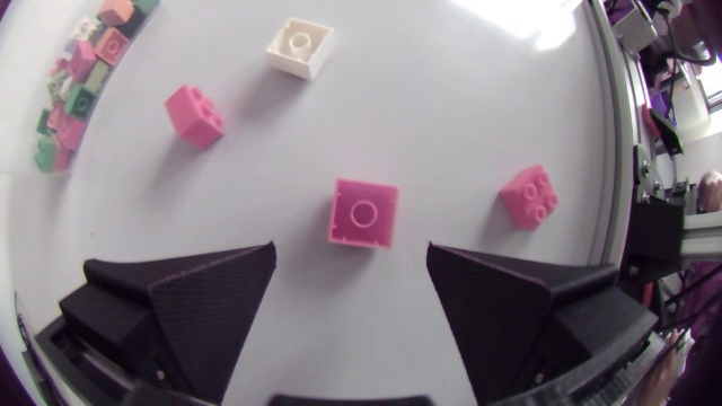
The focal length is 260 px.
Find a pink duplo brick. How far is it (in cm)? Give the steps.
Position in the image: (364, 201)
Edge pixels: (359, 246), (367, 182)
Size in the image = sqrt((367 - 359)^2 + (246 - 182)^2) = 64 px
Actual size ≈ 3.2 cm
Distance from the camera = focal length * actual size / size in the image = 260 * 3.2 / 64 = 13.0 cm
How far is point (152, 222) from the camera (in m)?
0.144
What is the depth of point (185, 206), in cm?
14.6
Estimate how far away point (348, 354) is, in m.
0.135
